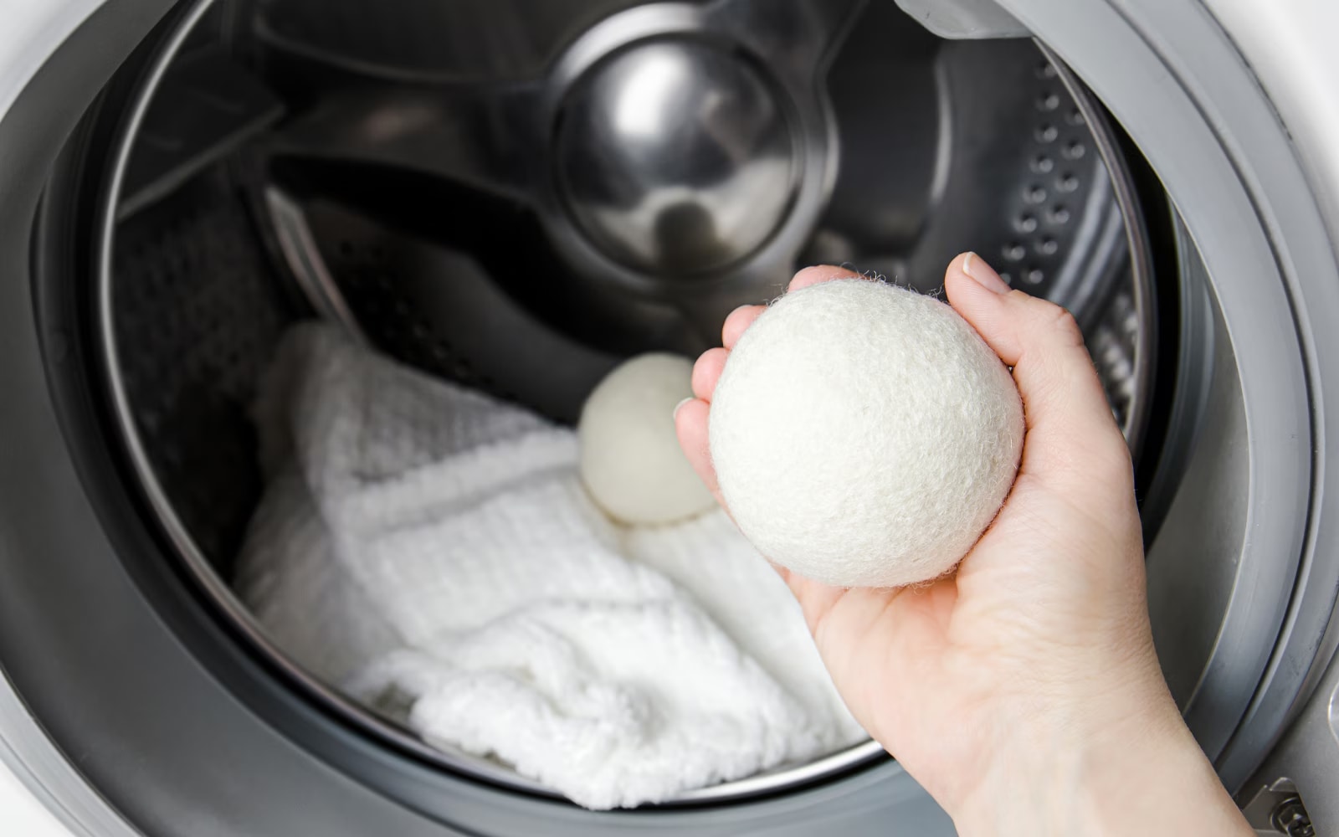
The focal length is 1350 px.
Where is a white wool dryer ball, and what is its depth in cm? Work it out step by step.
Pixel: (865, 434)
Edges: (731, 354), (994, 515)
Size in pixels = sqrt((994 - 731)^2 + (515 - 354)^2) = 308 px
Actual size ≈ 8.0 cm
Distance = focal length * actual size / size in pixels = 1350 * 8.0 / 308 = 35.1 cm
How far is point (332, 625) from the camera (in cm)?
50.3
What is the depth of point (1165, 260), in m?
0.423
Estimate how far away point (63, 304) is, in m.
0.412
